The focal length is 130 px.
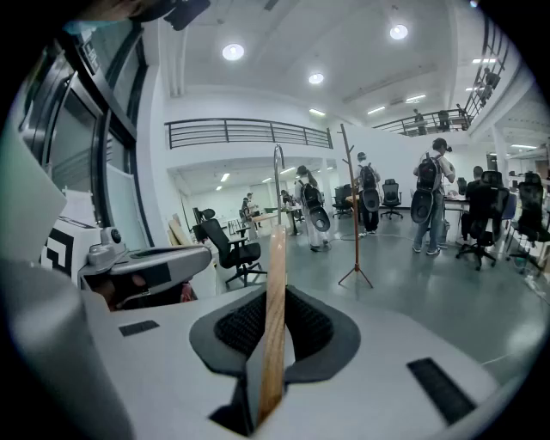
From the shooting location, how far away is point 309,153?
4805 mm

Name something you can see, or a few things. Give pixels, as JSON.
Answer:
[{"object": "clothes hanger", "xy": [273, 326]}]

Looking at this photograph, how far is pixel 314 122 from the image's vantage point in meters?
5.199

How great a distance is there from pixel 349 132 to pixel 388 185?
296.0 cm

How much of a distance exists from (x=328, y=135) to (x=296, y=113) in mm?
1873

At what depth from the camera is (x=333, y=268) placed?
189.1 cm

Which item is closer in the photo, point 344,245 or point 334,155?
point 344,245

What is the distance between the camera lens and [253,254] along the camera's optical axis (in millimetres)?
1849

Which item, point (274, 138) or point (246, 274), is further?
point (274, 138)

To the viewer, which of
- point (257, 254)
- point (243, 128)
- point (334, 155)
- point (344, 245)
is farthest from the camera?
point (334, 155)

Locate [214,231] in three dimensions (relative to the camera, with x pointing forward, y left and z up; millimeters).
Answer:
(1790, 918, -165)

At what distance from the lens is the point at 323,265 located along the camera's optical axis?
2019 millimetres

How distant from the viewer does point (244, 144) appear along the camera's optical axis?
3.570 m

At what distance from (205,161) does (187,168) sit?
0.730m

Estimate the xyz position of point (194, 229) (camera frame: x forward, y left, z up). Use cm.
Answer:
(417.9, 294.4, -33.9)

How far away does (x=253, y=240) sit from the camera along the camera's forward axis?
15.279ft

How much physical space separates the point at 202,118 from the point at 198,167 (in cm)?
147.6

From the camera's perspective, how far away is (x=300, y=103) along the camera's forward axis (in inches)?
176.47
